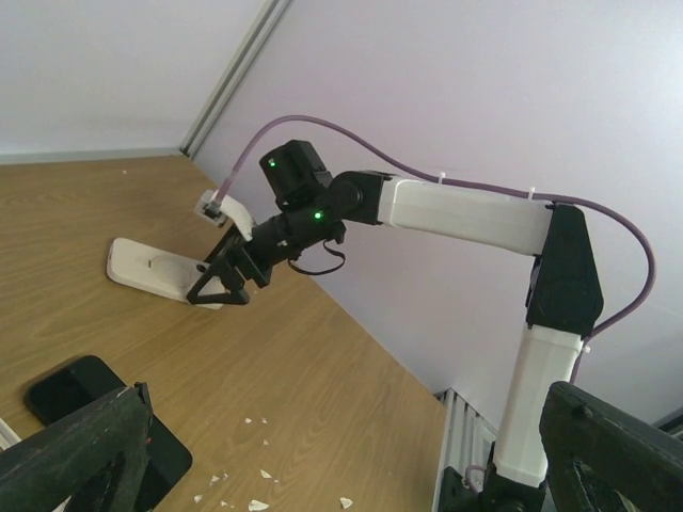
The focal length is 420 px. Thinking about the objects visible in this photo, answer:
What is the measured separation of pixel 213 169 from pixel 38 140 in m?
0.345

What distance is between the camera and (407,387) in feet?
2.452

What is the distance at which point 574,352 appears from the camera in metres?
0.420

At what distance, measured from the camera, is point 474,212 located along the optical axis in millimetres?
444

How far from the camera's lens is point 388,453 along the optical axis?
0.591 metres

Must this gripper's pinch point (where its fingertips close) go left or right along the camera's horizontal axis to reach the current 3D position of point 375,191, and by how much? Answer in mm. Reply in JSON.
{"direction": "right", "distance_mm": 39}

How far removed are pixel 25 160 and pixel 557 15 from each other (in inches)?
30.64

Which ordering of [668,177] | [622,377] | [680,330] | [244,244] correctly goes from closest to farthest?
[244,244], [668,177], [680,330], [622,377]

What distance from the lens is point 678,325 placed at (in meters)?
0.678

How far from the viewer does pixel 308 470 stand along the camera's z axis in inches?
18.96

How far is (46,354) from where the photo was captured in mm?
384

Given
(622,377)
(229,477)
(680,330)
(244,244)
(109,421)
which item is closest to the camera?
(109,421)

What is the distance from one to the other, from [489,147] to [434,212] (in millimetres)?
314

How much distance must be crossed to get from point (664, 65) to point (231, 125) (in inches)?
28.57

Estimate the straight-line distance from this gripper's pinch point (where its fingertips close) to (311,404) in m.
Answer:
0.494

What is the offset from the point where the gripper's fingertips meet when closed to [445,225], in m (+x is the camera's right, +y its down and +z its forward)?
(0.115, -0.072, 0.363)

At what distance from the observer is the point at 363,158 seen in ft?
2.535

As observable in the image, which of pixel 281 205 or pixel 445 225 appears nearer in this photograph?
pixel 445 225

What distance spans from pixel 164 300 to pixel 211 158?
433 millimetres

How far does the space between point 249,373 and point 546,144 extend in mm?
576

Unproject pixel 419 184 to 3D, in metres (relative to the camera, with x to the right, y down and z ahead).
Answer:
(0.088, -0.085, 0.463)

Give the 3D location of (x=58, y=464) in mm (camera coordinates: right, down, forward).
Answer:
(-46, 33, 67)

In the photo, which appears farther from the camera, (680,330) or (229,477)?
(680,330)

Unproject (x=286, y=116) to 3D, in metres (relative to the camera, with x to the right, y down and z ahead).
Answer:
(-0.101, -0.272, 0.791)

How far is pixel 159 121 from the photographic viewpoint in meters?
0.738

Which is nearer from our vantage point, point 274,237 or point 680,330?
point 274,237

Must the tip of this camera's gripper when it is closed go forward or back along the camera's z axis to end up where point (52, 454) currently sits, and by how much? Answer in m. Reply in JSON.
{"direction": "back", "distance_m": 0.029}
